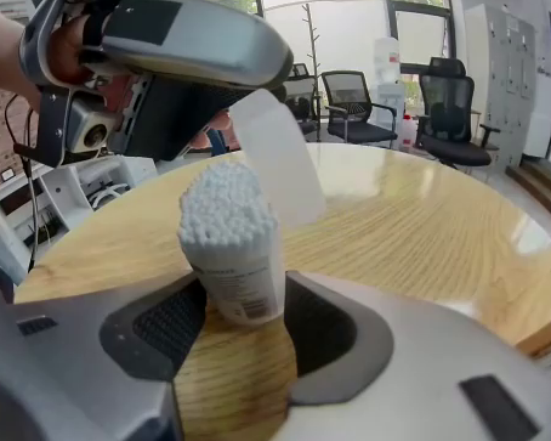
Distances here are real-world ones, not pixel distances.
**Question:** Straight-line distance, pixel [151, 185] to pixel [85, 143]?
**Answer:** about 19.1 centimeters

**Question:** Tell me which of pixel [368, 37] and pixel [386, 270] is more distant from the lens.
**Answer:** pixel [368, 37]

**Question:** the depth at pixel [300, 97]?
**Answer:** about 197.1 centimeters

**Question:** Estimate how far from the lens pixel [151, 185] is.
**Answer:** about 26.0 centimeters

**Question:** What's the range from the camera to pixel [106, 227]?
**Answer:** about 18.3 centimeters

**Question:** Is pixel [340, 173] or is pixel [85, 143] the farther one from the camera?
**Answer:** pixel [340, 173]

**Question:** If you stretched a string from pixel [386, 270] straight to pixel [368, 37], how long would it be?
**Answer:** about 297.0 centimeters

